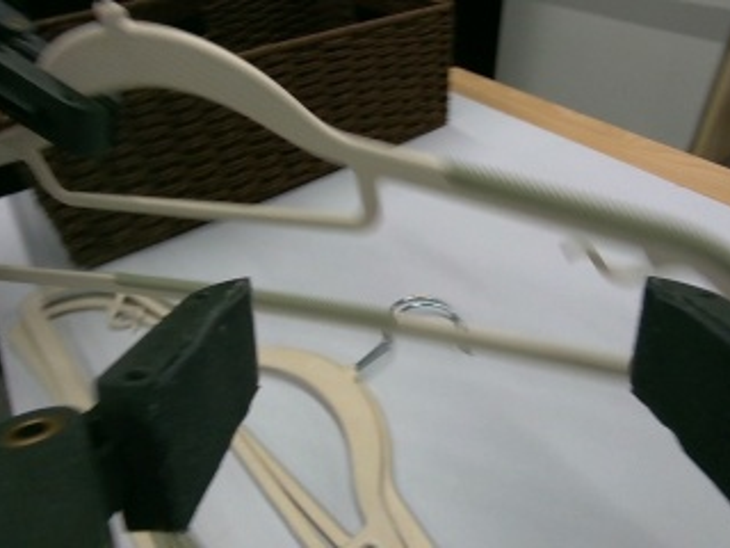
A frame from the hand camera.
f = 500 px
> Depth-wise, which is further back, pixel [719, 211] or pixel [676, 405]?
pixel [719, 211]
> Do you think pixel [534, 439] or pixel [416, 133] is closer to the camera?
pixel [534, 439]
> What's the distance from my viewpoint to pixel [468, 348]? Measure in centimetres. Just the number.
29.3
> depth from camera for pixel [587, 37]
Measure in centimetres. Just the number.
141.4
